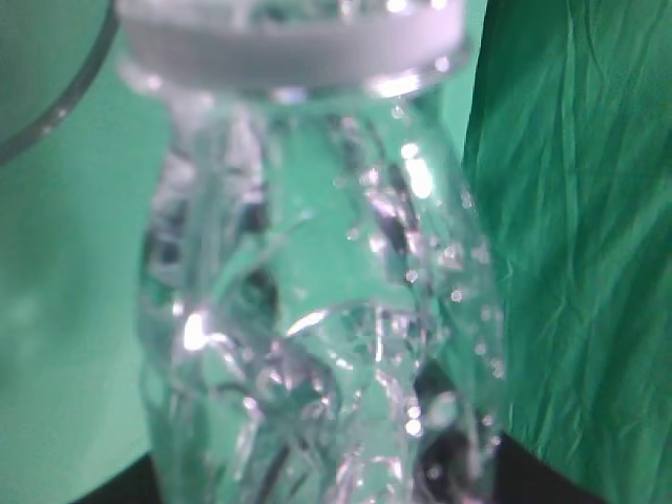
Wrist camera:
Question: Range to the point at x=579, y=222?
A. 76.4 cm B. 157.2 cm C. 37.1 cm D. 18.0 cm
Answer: C

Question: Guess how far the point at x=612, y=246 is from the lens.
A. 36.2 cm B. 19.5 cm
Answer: A

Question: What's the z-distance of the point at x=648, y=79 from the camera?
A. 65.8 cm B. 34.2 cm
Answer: B

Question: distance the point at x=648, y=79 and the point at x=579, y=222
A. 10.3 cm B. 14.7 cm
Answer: A

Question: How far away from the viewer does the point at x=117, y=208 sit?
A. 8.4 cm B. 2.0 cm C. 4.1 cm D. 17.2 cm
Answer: D

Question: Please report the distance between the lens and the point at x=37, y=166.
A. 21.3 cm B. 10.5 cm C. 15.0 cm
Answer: C

